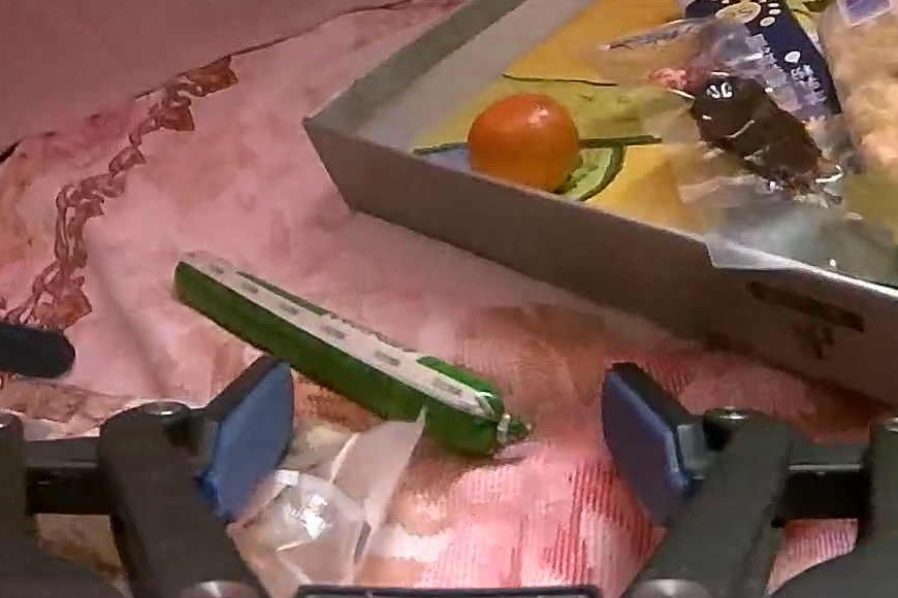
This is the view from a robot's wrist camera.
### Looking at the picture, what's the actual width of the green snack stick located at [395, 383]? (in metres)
Looks like 0.017 m.

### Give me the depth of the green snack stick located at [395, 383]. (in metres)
I'd estimate 0.174 m.

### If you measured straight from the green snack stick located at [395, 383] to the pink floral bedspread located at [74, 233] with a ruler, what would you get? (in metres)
About 0.211 m apart.

